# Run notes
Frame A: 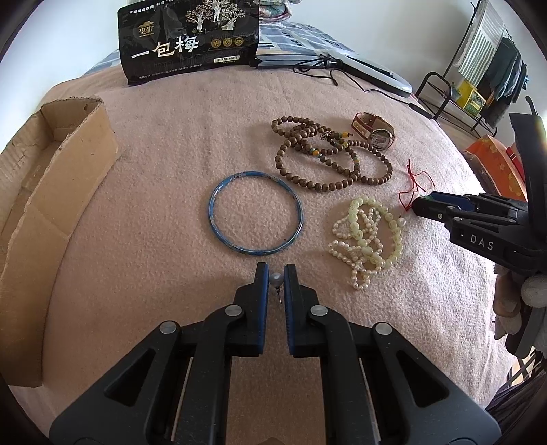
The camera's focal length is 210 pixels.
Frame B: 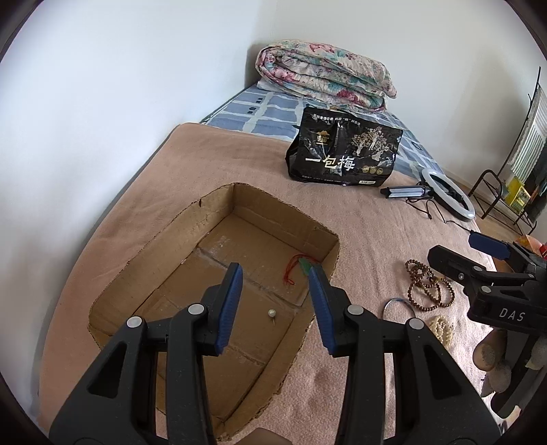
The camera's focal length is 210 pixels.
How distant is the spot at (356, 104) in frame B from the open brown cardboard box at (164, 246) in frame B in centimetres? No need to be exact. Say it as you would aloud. one hundred ten centimetres
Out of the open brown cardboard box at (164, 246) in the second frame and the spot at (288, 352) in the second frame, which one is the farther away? the open brown cardboard box at (164, 246) in the second frame
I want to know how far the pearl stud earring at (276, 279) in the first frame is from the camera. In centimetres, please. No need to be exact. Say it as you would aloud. twelve centimetres
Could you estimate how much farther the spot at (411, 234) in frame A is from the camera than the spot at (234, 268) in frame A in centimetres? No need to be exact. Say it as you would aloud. four centimetres
